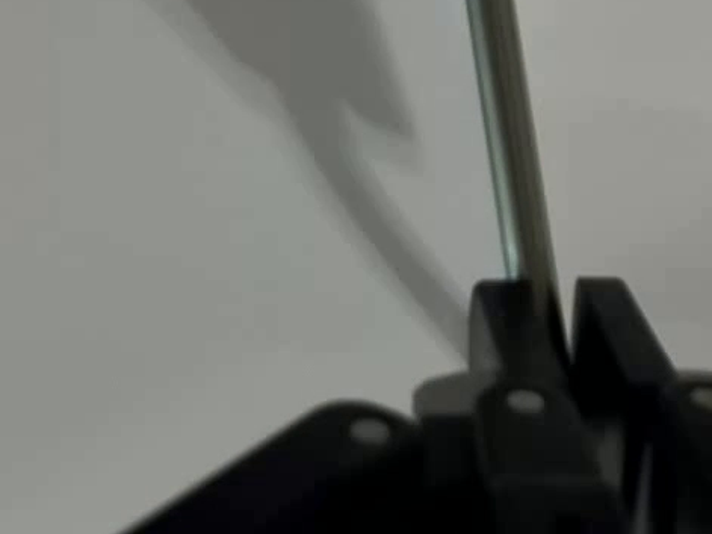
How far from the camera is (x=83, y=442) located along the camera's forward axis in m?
0.275

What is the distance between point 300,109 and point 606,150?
7.3cm

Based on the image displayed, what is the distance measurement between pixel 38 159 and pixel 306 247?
0.071m

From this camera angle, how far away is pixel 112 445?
0.274 m

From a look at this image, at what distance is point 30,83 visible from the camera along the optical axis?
27.3 centimetres

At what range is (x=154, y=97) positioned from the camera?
27.0cm

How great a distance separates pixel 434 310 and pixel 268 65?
7.1 cm

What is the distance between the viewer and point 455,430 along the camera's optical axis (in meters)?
0.131

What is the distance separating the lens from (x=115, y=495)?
27.3 cm

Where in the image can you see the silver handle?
(513, 82)

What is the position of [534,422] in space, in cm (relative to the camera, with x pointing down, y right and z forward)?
(1.7, 2.0, 12.4)

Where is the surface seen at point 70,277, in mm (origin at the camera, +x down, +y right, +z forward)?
(3, -71, 274)

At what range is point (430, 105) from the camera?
262mm

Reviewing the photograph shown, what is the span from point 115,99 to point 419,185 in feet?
0.255

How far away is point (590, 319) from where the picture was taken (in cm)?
15.4
